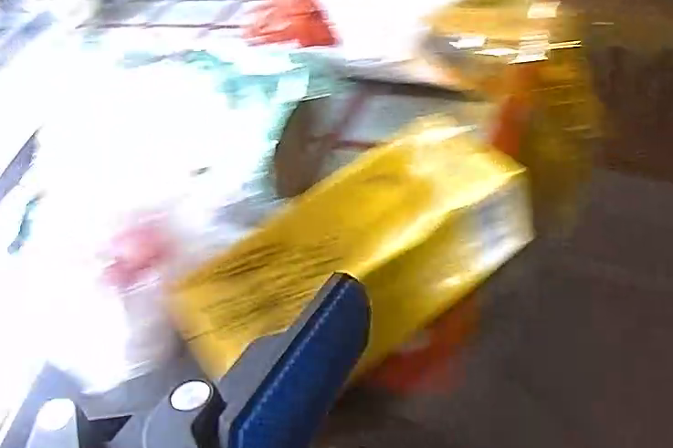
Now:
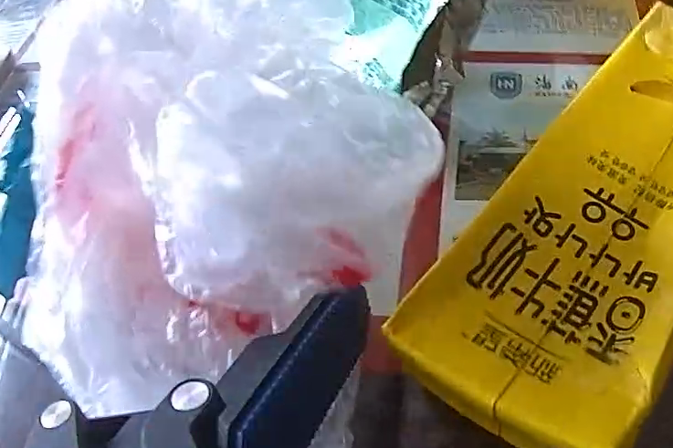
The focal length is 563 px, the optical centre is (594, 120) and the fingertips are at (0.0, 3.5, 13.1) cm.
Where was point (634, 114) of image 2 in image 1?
[361, 196]
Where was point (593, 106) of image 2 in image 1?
[338, 188]
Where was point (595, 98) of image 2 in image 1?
[343, 184]
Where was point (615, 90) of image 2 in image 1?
[360, 176]
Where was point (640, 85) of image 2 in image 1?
[377, 177]
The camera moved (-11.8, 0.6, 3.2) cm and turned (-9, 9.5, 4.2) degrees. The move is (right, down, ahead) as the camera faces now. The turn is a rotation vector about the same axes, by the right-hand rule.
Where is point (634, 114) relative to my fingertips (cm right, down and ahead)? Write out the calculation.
Same point in image 1: (361, 196)
Lens distortion: noticeable, but triangulation still works here
Without the rotation = (361, 196) rotated by (9, -9.5, -4.2) degrees = (250, 131)
Disparity in x = 250 - 634 = -384 px
Pixels from centre = 250 - 594 = -344 px
Depth = (focal length * move right - pixels from centre * move ahead) / disparity = (563 * (-11.8) - (-344) * 3.2) / (-384) = (-6643.4 - (-1100.8)) / (-384) = -5542.6 / (-384) = 14.4 cm
Right of the camera = (x - centre x) * depth / focal length = (634 - 594) * 14.4 / 563 = 1.0 cm
Down from the camera = (y - centre y) * depth / focal length = (114 - 120) * 14.4 / 563 = -0.2 cm
Offset = (right, down, depth) - fingertips = (1.0, -0.2, 14.4) - (0.0, 3.5, 13.1) = (1.0, -3.7, 1.3) cm
Is that point where the fingertips would close? no
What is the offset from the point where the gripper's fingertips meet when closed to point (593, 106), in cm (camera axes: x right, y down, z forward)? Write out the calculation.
Same point in image 1: (338, 188)
Lens distortion: noticeable, but triangulation still works here
Without the rotation = (338, 188) rotated by (9, -9.5, -4.2) degrees = (221, 125)
Disparity in x = 221 - 593 = -372 px
Pixels from centre = 221 - 594 = -373 px
Depth = (focal length * move right - pixels from centre * move ahead) / disparity = (563 * (-11.8) - (-373) * 3.2) / (-372) = (-6643.4 - (-1193.6)) / (-372) = -5449.8 / (-372) = 14.7 cm
Right of the camera = (x - centre x) * depth / focal length = (593 - 594) * 14.7 / 563 = 0.0 cm
Down from the camera = (y - centre y) * depth / focal length = (106 - 120) * 14.7 / 563 = -0.4 cm
Offset = (right, down, depth) - fingertips = (0.0, -0.4, 14.7) - (0.0, 3.5, 13.1) = (0.0, -3.9, 1.6) cm
Is that point where the fingertips would close? no
